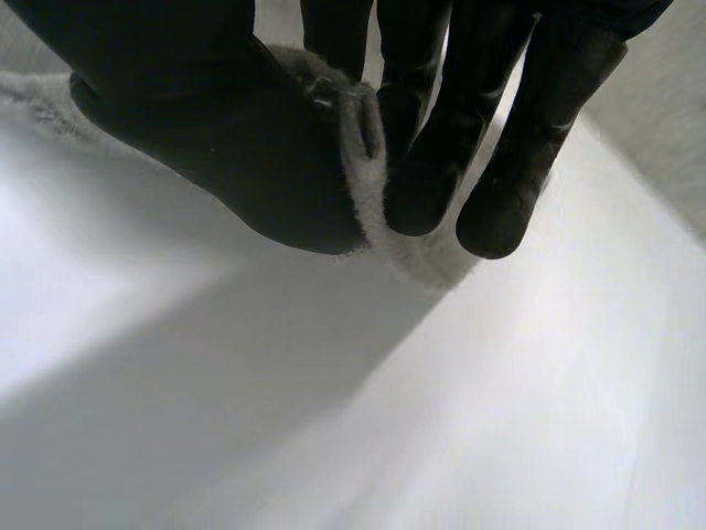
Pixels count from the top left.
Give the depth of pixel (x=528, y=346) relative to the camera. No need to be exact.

11 inches.

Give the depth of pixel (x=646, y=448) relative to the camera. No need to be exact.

11 inches.

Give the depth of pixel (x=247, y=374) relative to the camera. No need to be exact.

7 inches.

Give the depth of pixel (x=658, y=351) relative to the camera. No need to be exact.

15 inches.

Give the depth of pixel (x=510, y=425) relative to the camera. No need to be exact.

9 inches.

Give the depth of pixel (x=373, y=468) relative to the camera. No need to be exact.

8 inches.

